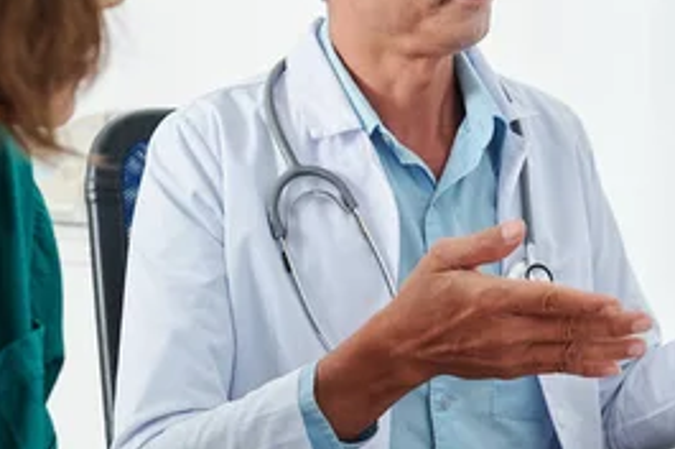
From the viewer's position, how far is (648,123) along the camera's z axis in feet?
6.79

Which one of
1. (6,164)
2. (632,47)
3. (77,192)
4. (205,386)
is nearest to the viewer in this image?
(6,164)

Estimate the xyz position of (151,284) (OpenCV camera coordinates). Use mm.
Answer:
(-188, 61, 1554)

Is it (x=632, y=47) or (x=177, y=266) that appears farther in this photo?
(x=632, y=47)

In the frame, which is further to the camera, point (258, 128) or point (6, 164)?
point (258, 128)

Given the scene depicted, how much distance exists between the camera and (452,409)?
5.20 ft

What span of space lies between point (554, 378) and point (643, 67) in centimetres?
64

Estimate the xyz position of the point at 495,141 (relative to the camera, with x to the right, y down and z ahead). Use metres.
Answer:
(0.18, -0.10, 1.72)

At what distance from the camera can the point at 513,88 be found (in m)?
1.81

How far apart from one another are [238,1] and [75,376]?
769 mm

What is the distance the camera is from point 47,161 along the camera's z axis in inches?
37.3

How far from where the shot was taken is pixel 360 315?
62.5 inches

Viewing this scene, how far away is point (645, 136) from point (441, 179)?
518mm

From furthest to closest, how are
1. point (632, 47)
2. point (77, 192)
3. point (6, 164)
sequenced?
point (77, 192) → point (632, 47) → point (6, 164)

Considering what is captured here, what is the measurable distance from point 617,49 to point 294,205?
2.28 ft

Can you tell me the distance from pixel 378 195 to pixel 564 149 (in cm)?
28

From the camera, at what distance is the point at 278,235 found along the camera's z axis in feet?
5.17

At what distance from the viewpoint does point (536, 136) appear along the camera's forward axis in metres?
1.76

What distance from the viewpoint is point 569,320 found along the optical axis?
126 centimetres

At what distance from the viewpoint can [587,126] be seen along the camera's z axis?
212cm

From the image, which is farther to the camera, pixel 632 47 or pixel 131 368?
pixel 632 47

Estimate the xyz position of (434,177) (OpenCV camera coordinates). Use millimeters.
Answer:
(108, -53, 1679)

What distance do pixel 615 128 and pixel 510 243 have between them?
3.07ft
